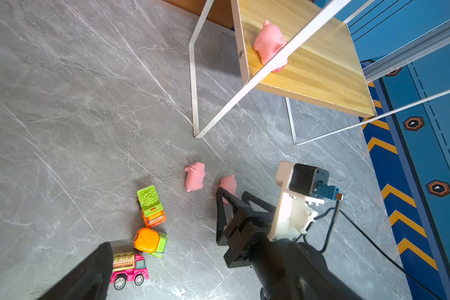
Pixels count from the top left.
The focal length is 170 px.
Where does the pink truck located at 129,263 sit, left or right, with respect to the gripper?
left

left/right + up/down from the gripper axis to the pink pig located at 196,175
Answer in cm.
0.3 centimeters to the left, 7.0 centimeters down

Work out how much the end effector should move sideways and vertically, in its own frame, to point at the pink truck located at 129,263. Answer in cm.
8.6 centimeters to the left, 12.7 centimeters down

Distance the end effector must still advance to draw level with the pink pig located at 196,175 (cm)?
17.5 centimeters

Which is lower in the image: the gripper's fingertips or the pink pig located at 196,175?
the gripper's fingertips

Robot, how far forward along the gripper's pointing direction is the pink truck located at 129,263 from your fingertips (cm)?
7.6 centimeters

